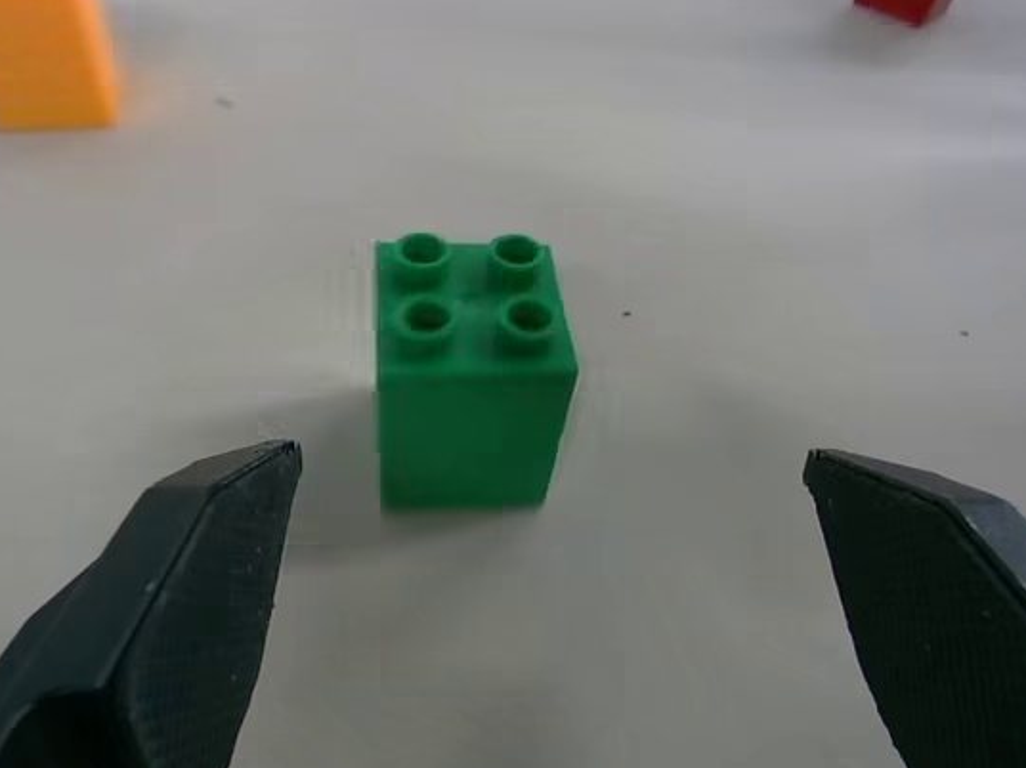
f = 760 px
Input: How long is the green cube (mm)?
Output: About 48 mm, I think.
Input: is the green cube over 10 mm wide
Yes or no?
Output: Yes.
